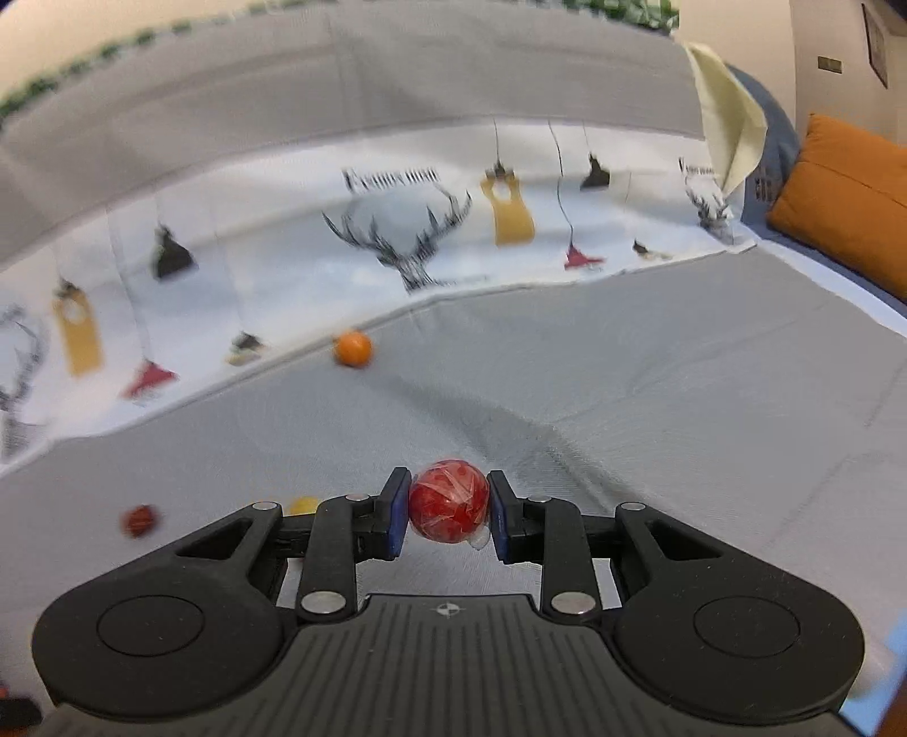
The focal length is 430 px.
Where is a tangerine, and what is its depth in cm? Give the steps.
Location: (353, 349)
Opposite edges: (353, 330), (353, 368)
Size in the image = 368 − 330 = 38 px
Physical size ≈ 3.7 cm
Depth = focal length × physical size / size in the image = 430 × 3.7 / 38 = 41.9 cm
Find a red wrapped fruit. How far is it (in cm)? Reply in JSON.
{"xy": [449, 500], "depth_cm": 12.1}
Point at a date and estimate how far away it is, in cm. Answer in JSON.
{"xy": [140, 520], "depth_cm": 25.0}
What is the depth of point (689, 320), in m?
0.437
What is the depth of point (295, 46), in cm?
38.4
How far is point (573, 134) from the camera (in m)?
0.543
